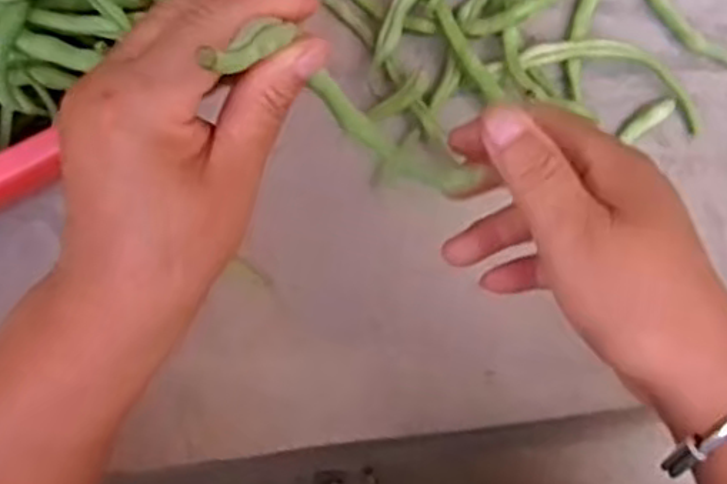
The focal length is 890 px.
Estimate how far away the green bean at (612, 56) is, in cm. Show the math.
Edges: (517, 66), (689, 97)
Physical size: about 10.7 cm
Apparent size = sqrt((689 - 517)^2 + (97 - 66)^2) = 175 px
Depth = focal length * physical size / apparent size = 890 * 10.7 / 175 = 54.4 cm
